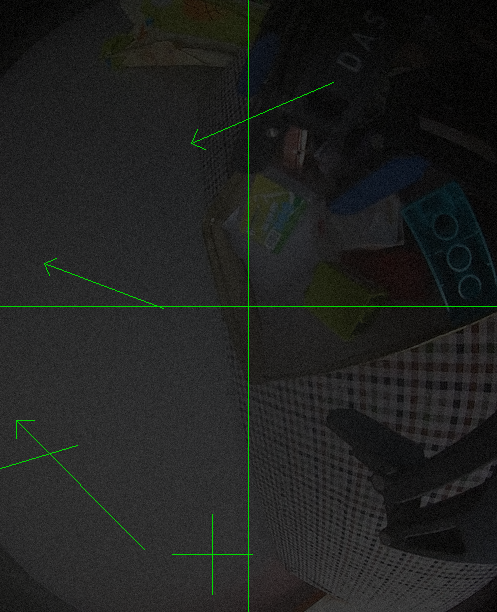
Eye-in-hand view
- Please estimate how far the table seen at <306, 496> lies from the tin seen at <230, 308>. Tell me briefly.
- Best guess: 29.2 cm.
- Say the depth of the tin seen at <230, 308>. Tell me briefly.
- About 27.3 cm from the camera.
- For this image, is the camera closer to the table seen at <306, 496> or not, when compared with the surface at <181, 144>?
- Yep
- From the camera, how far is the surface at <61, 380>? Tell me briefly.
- Maybe 23.3 cm.
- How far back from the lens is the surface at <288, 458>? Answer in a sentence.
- It's about 28.5 cm away.
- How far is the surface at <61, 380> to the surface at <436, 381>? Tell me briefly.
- Estimated: 42.5 cm.
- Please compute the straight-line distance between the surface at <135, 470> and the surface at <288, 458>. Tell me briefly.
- Roughly 24.4 cm.
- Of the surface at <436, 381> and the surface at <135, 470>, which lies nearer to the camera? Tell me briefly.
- The surface at <436, 381>, I think.
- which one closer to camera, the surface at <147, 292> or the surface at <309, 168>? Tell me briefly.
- The surface at <309, 168>, by the look of it.
